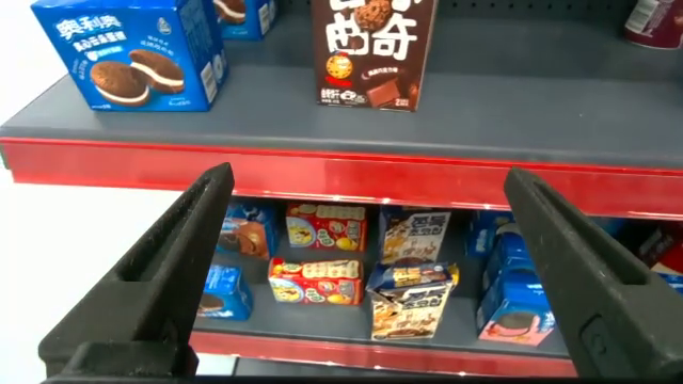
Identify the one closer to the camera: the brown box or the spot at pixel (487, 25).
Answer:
the brown box
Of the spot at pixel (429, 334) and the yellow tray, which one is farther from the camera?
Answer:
yellow tray not visible
